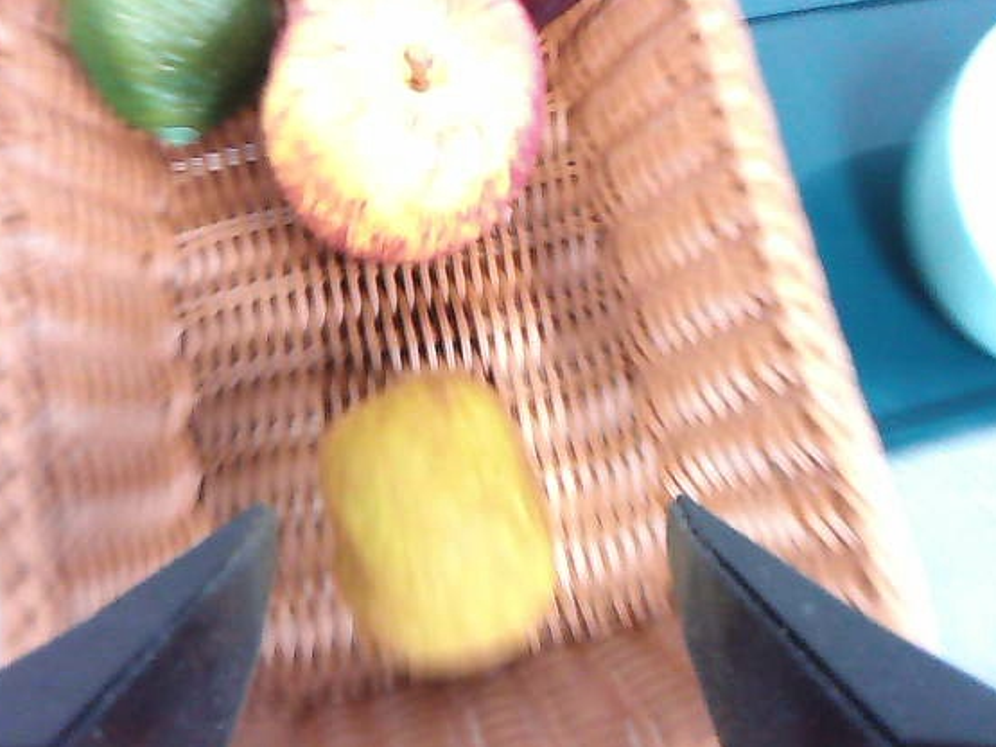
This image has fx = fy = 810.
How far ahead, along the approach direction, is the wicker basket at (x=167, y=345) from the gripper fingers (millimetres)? 108mm
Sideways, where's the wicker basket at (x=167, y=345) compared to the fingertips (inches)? 3in to the left
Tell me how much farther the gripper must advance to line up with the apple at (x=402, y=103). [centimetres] 8cm
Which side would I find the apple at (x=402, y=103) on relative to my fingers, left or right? Left
